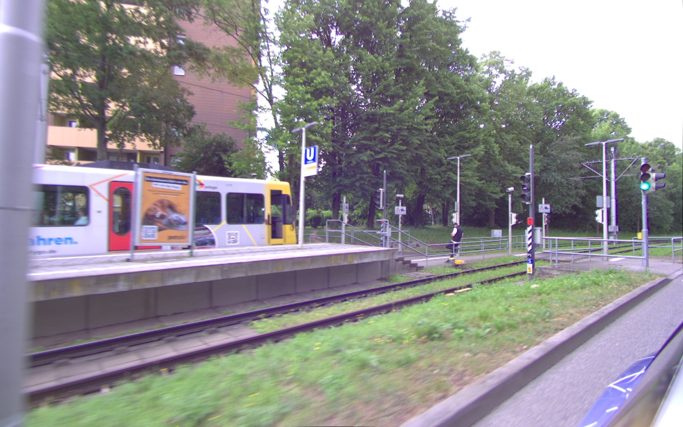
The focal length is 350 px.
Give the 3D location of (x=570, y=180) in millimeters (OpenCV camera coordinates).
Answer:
(23248, -2746, 35226)

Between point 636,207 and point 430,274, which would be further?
point 636,207

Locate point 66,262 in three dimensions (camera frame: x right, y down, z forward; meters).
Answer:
(-6.19, 1.17, 8.08)

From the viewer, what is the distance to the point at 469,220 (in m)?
45.2

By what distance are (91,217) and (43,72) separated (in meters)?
9.20

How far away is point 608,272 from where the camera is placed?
29.7ft

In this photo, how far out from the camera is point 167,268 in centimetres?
703

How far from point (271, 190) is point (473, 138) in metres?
19.3

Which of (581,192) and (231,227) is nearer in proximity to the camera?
(231,227)

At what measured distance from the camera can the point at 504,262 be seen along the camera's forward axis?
16202mm

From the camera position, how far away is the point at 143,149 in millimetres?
32288

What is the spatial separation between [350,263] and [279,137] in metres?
11.0

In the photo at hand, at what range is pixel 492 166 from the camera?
3761 cm

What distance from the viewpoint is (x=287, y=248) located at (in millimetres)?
11430

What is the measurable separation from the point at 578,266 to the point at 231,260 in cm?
986

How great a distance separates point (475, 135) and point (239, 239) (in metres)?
23.4

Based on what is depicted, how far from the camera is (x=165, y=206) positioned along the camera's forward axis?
360 inches

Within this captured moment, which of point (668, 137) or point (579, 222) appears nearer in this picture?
point (579, 222)

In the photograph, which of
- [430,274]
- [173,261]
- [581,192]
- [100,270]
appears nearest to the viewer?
[100,270]

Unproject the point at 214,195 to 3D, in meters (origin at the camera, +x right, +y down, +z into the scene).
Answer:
(-5.18, -0.57, 14.95)

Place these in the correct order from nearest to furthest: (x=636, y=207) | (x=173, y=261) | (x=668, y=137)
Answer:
(x=173, y=261)
(x=636, y=207)
(x=668, y=137)

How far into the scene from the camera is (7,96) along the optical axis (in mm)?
2474

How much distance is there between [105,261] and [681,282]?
1321cm
